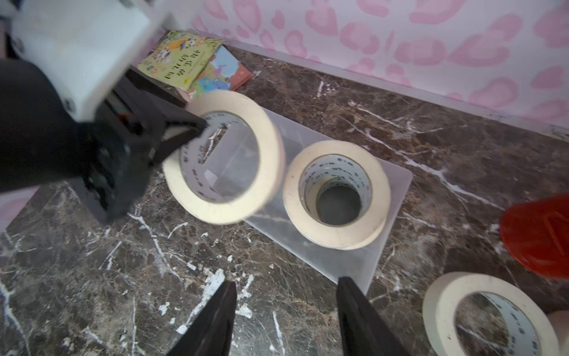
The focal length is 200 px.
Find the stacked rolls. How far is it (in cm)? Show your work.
Location: (380, 197)
Opposite edges: (324, 247), (349, 142)
Size in pixels = sqrt((349 - 324)^2 + (247 - 142)^2) = 108 px
True size ≈ 11.7 cm
Distance from the camera = focal length * true size / size in pixels = 200 * 11.7 / 108 = 21.7 cm
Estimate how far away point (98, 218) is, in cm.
11.8
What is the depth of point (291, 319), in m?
0.287
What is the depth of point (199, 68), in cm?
46.6
